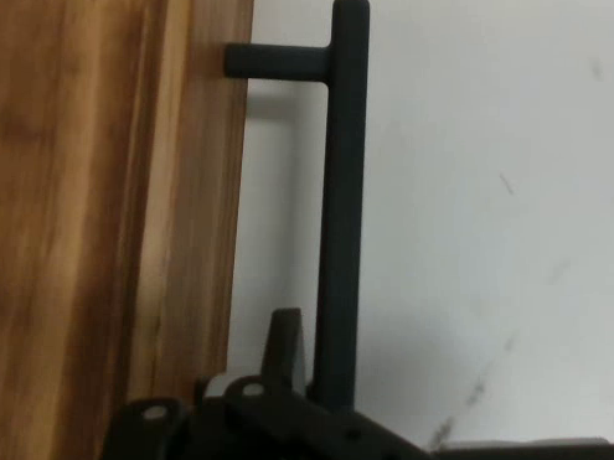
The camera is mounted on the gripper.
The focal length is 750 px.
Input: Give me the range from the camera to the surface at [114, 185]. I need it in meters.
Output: 0.211
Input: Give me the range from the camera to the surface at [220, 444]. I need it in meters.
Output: 0.132
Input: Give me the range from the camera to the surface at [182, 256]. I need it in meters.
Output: 0.224
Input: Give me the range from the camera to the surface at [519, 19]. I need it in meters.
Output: 0.346
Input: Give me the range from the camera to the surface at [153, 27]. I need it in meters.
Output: 0.222
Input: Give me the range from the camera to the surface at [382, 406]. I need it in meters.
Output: 0.309
